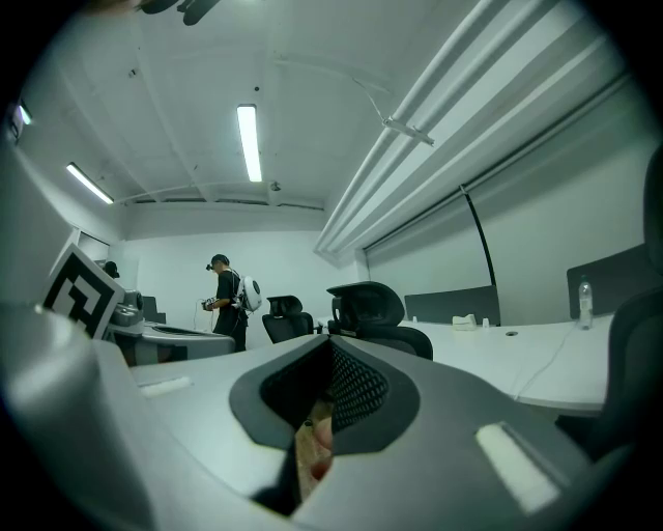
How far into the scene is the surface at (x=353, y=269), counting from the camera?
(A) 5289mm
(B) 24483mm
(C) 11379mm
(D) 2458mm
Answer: D
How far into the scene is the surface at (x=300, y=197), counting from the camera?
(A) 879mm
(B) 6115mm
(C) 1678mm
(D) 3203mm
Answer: D
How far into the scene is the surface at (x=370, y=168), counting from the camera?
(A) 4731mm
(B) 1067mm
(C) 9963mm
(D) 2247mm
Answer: B
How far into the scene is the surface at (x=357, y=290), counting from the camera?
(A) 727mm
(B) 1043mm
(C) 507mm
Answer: C
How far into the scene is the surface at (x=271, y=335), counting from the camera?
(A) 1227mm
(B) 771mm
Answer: A
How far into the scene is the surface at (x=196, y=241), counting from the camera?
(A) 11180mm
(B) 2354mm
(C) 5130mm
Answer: B
